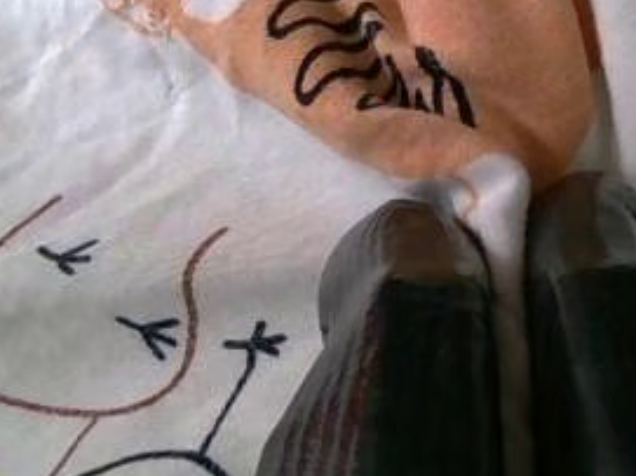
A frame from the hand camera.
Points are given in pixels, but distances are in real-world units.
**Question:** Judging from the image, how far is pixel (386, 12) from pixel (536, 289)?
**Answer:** 51mm.

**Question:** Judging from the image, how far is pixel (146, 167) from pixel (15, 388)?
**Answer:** 33mm.

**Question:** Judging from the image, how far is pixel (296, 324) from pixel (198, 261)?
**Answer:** 17mm.

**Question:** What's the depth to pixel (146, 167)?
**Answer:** 133mm.

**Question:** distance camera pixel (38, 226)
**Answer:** 136mm.

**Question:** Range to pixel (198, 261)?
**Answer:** 120mm.

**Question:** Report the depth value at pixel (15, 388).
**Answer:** 121mm.

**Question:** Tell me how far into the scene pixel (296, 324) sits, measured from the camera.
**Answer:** 110mm.

